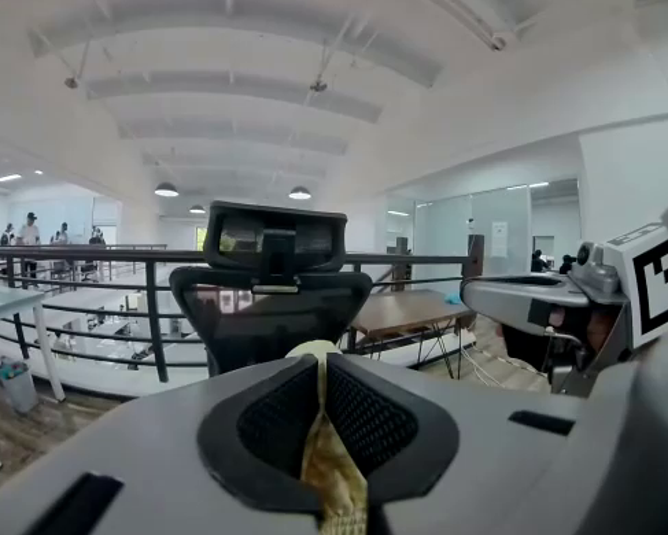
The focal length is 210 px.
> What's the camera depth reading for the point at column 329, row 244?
0.49 m
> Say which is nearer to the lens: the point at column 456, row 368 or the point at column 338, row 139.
the point at column 456, row 368
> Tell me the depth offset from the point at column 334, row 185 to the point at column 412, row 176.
-2.08 m
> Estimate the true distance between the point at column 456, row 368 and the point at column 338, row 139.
4.53 m
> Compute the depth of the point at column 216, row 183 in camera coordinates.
5.04 m
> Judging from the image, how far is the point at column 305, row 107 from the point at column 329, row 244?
3.73 m
